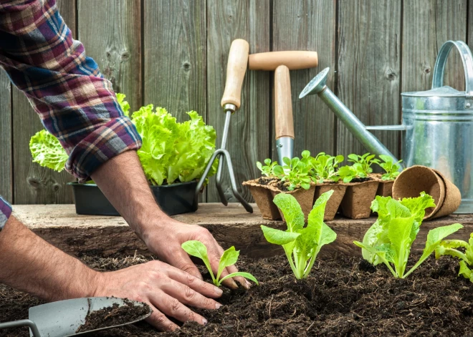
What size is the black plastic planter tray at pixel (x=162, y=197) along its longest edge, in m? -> 0.21 m
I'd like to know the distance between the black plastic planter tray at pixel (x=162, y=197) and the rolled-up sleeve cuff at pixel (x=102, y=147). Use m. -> 0.28 m
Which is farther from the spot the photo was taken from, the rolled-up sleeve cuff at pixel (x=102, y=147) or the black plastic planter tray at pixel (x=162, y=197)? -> The black plastic planter tray
